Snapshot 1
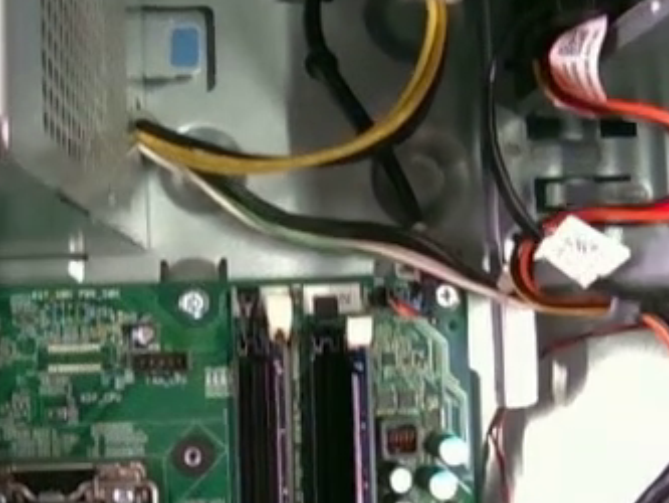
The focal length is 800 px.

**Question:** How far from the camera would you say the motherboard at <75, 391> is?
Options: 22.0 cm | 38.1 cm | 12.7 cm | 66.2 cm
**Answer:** 22.0 cm

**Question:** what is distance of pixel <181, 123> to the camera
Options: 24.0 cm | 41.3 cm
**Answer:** 24.0 cm

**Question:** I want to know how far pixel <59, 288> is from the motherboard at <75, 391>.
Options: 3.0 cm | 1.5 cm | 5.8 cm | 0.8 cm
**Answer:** 3.0 cm

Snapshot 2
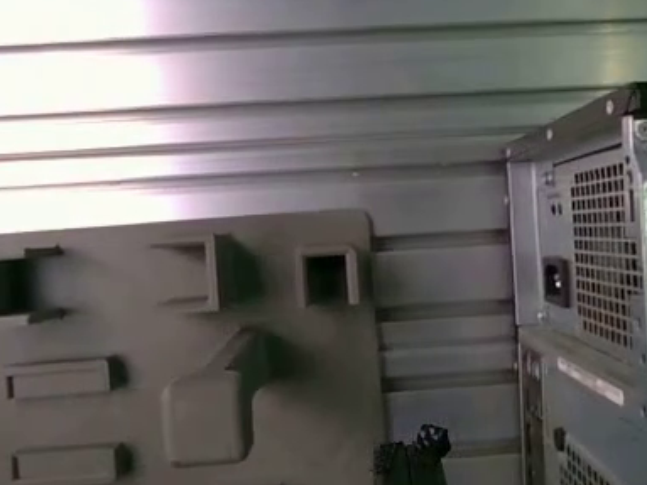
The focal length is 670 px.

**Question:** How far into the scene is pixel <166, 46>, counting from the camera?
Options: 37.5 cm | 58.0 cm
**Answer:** 37.5 cm

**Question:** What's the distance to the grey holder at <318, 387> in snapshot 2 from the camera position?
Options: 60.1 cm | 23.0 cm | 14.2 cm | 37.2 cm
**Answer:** 37.2 cm

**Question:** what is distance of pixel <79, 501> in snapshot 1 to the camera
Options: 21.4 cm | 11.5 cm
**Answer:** 21.4 cm

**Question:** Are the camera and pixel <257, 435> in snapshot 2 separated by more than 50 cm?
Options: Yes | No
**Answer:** No

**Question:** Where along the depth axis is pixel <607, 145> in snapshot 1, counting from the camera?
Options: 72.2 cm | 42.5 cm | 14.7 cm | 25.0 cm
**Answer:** 25.0 cm

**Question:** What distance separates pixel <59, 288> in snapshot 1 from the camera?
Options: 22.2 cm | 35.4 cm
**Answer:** 22.2 cm

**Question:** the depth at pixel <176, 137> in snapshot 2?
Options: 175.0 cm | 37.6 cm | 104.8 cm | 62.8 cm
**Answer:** 37.6 cm

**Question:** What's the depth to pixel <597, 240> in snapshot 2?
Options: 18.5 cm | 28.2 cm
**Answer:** 28.2 cm

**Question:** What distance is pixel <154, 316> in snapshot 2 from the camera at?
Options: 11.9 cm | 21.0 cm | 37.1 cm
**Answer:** 37.1 cm

